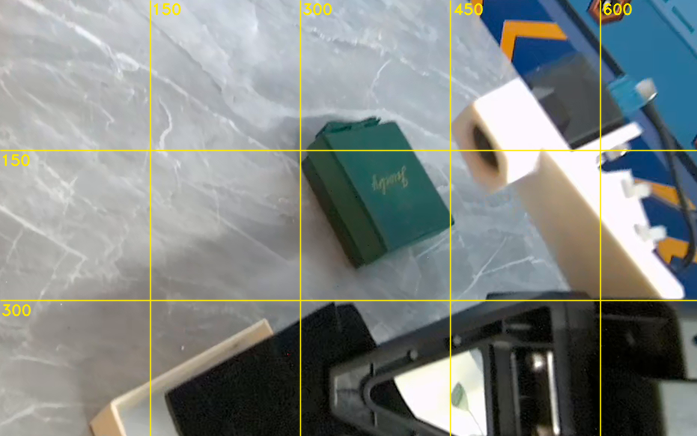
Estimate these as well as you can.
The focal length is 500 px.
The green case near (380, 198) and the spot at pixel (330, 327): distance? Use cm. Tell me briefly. About 16.2 cm apart.
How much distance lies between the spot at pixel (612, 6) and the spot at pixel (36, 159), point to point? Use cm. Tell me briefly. About 70.3 cm, straight-line.
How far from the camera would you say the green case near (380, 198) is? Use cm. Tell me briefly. Looks like 34.4 cm.
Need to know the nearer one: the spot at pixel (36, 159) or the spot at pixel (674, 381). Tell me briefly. the spot at pixel (674, 381)
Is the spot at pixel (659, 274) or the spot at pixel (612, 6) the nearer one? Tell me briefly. The spot at pixel (659, 274) is nearer.
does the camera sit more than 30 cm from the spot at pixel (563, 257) no
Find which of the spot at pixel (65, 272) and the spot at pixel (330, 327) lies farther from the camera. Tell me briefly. The spot at pixel (65, 272) lies farther out.
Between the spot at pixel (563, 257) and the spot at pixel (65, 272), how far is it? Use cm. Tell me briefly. Roughly 21.6 cm in a straight line.
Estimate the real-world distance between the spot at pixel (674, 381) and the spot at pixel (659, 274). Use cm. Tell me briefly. Roughly 4.0 cm.
